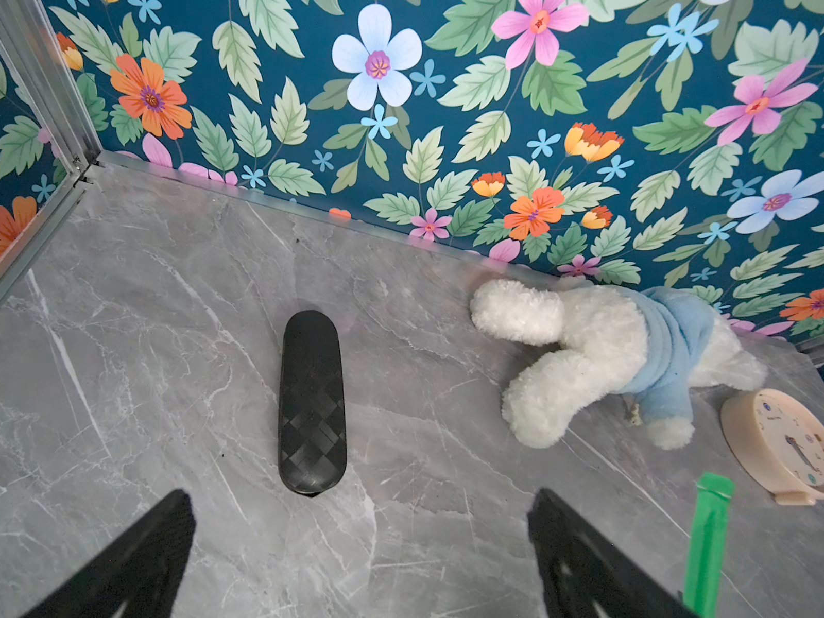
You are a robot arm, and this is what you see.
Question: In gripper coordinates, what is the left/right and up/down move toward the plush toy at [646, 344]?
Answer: right by 29.0 centimetres, down by 10.3 centimetres

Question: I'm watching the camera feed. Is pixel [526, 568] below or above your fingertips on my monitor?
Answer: below

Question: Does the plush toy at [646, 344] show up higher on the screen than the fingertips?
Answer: yes

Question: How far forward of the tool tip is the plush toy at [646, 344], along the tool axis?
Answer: 24.2 centimetres

